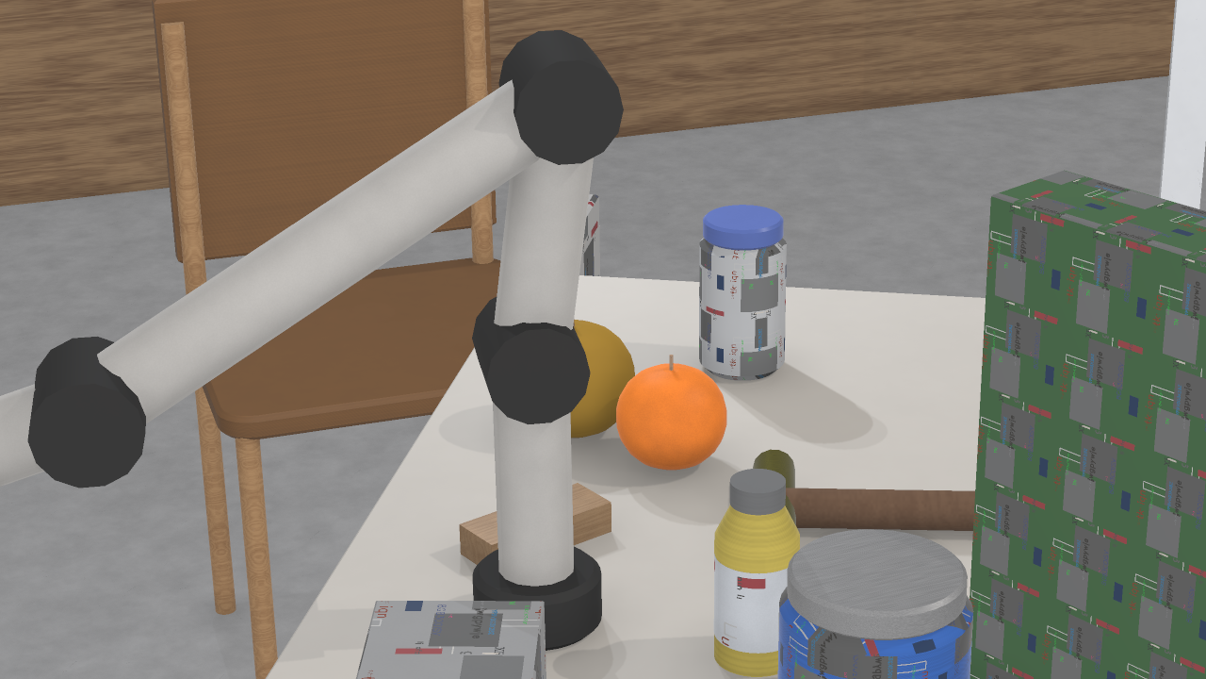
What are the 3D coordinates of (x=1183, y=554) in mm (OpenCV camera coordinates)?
(275, 101, 1070)

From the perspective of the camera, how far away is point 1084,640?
1134 mm

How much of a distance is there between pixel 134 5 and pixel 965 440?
3.38 m

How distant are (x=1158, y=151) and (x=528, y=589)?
151.41 inches

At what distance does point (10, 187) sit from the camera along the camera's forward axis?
4.64 meters

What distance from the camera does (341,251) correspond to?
1.13 meters

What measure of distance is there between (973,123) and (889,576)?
4137 millimetres

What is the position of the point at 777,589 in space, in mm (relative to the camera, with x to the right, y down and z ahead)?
(94, 135, 1216)

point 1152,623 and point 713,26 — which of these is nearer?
point 1152,623

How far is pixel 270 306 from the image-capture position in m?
1.12

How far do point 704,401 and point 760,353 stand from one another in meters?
0.16

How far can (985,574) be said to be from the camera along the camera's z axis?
1175mm

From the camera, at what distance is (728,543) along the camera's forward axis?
47.75 inches

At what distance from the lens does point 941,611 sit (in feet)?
3.31

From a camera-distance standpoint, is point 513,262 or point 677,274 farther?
point 677,274

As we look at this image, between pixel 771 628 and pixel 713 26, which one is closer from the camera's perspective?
pixel 771 628

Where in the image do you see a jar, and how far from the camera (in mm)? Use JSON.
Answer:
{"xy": [742, 292], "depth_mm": 1572}

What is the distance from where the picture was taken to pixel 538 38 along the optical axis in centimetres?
118.3
